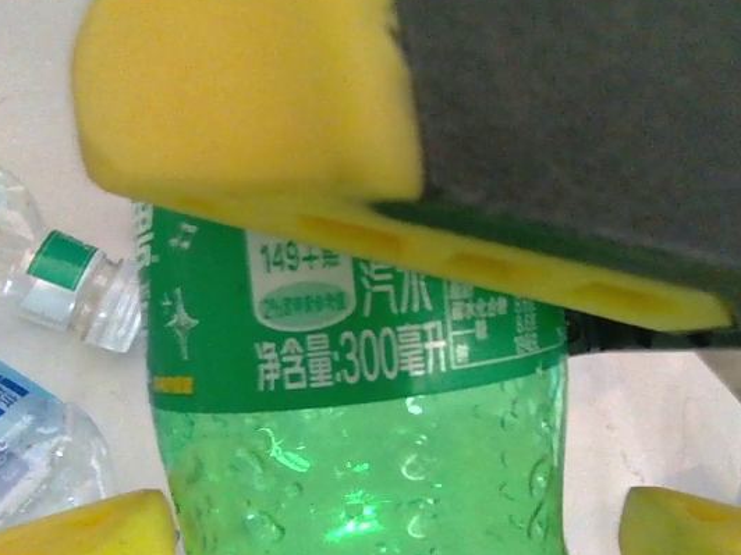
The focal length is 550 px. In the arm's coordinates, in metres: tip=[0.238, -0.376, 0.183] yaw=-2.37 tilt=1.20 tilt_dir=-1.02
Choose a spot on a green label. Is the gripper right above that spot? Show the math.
Green label: at (61, 259)
Spot straight below the gripper: (395, 517)
Offset right in the picture ≈ -0.089 m
Offset up in the picture ≈ 0.127 m
Picture right, in the arm's axes = (cos(yaw), sin(yaw)) = (cos(-2.37), sin(-2.37)) = (-0.717, -0.697)
Picture up, in the arm's axes = (-sin(yaw), cos(yaw)) = (0.697, -0.717)
Move = offset right × picture right + offset up × picture up = -0.089 × (-0.717, -0.697) + 0.127 × (0.697, -0.717) = (0.152, -0.029) m
Target = tip + move = (0.238, -0.376) + (0.152, -0.029) = (0.390, -0.405) m
Distance to move = √(0.152² + (-0.029)²) = 0.155 m
Lined up (within 0.02 m)? 0.155 ≥ 0.02, so no
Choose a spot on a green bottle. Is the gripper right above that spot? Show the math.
Green bottle: at (360, 415)
Spot straight below the gripper: (395, 517)
Offset right in the picture ≈ -0.020 m
Offset up in the picture ≈ 0.001 m
Picture right, in the arm's axes = (cos(yaw), sin(yaw)) = (cos(-2.37), sin(-2.37)) = (-0.717, -0.697)
Picture up, in the arm's axes = (-sin(yaw), cos(yaw)) = (0.697, -0.717)
Move = offset right × picture right + offset up × picture up = -0.020 × (-0.717, -0.697) + 0.001 × (0.697, -0.717) = (0.015, 0.013) m
Target = tip + move = (0.238, -0.376) + (0.015, 0.013) = (0.253, -0.363) m
Distance to move = √(0.015² + 0.013²) = 0.01985 m
Lined up (within 0.02 m)? 0.01985 < 0.02, so yes
